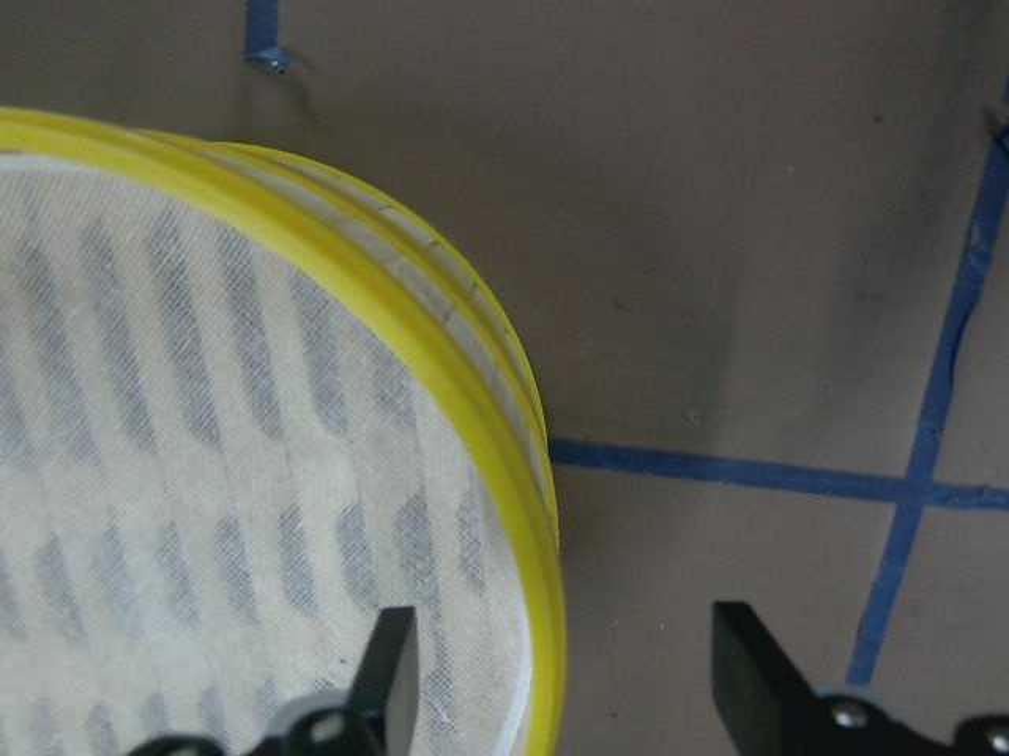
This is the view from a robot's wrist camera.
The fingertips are 4.4 in off the work surface.
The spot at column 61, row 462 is 3.5 in above the work surface.
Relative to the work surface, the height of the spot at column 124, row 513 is 3.5 in.
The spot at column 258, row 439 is 3.5 in above the work surface.
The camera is 10.0 in above the work surface.
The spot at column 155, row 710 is 3.5 in above the work surface.
